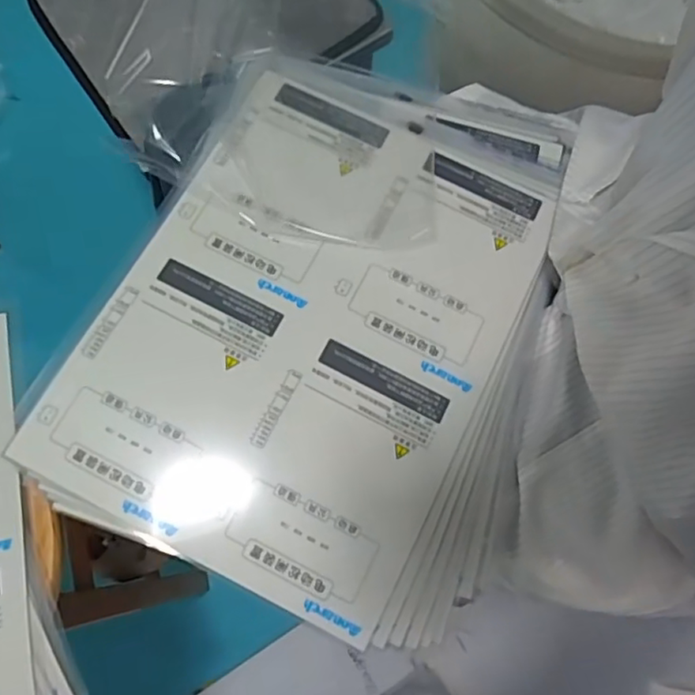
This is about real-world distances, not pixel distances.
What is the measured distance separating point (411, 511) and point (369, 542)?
3.6 cm

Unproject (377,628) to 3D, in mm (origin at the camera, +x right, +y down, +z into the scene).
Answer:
(20, 185, 400)

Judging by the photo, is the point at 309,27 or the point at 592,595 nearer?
the point at 592,595

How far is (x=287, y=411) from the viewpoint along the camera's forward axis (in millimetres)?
431

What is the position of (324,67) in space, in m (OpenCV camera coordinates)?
(-0.020, -0.238, 0.521)

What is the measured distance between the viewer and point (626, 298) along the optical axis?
359mm

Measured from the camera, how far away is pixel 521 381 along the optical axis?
46.4cm

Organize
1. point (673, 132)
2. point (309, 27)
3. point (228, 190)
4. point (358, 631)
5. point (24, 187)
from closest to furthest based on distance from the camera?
point (673, 132) → point (358, 631) → point (228, 190) → point (309, 27) → point (24, 187)

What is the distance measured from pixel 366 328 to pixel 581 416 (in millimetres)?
168

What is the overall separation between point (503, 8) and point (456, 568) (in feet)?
1.636

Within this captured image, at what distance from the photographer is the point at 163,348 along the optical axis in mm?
437

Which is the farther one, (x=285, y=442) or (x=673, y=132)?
(x=285, y=442)

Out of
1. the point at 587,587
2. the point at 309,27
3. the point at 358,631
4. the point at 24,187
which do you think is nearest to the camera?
the point at 358,631

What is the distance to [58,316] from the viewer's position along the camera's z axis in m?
1.188

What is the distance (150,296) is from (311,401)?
5.68 inches

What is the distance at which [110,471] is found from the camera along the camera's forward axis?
1.336 ft

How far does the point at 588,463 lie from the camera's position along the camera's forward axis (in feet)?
1.440

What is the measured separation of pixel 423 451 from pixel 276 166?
0.254m

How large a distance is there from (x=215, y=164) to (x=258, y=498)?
268mm

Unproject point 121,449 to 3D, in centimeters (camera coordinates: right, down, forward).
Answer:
(-15.6, 7.1, 41.2)

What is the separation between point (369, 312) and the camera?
462 mm

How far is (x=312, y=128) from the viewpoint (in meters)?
0.505

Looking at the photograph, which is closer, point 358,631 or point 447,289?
point 358,631
